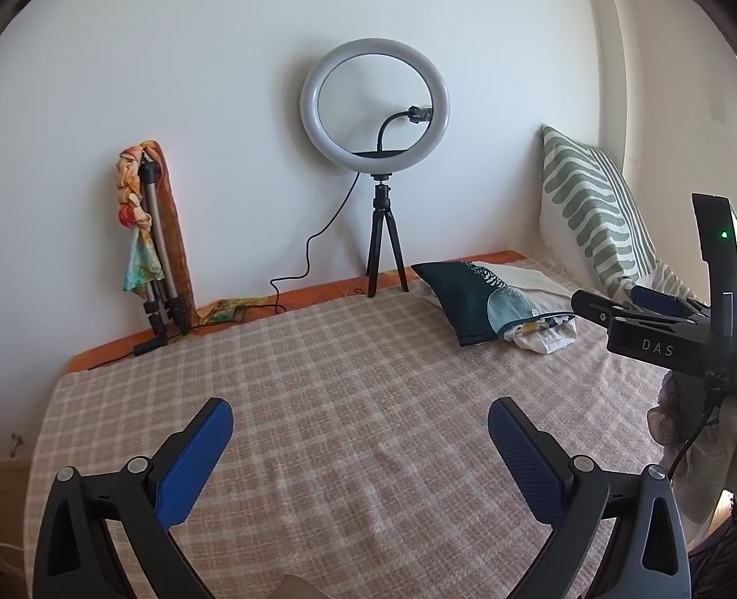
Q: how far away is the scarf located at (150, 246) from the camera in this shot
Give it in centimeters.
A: The depth is 36.9 centimeters.
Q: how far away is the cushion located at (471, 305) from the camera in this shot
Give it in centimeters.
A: Close to 42.9 centimeters.
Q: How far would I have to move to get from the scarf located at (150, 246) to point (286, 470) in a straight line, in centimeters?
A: Looks like 37.2 centimeters.
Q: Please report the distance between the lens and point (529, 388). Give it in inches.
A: It's roughly 13.9 inches from the lens.
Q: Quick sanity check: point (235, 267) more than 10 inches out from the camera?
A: Yes.
